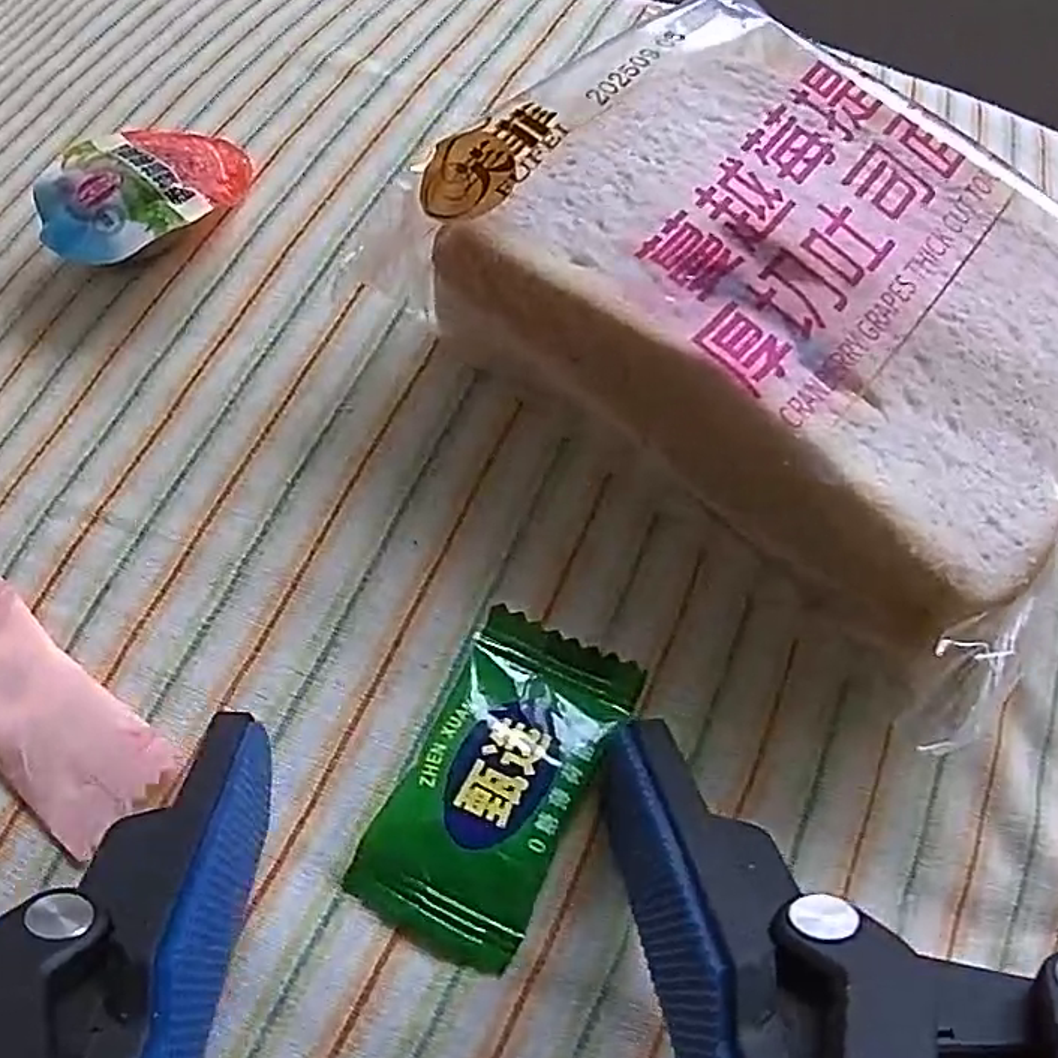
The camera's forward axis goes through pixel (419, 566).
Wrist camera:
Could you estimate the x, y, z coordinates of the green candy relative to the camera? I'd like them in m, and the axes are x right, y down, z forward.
(0.003, 0.046, 0.115)
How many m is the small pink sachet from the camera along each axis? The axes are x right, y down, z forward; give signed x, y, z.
(-0.051, 0.036, 0.124)
